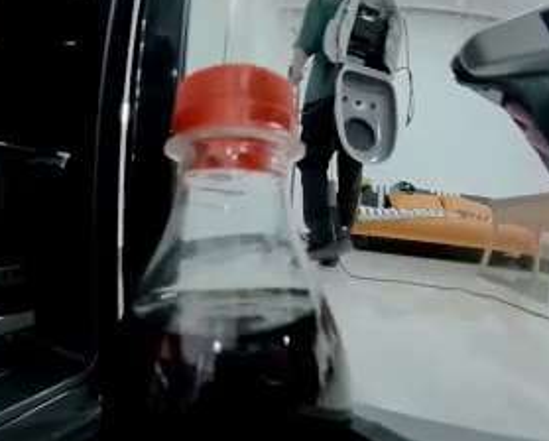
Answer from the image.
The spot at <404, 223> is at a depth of 2.43 metres.
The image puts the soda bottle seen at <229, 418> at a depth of 0.07 metres.
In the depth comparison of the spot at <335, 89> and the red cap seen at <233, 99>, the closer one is the red cap seen at <233, 99>.
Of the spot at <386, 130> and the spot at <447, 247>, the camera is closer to the spot at <386, 130>.
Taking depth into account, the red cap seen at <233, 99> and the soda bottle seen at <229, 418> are 0.10 metres apart.
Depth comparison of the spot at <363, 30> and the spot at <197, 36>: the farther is the spot at <197, 36>.
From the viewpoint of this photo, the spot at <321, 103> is 1.36 metres away.
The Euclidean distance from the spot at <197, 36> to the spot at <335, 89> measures 1.15 metres.
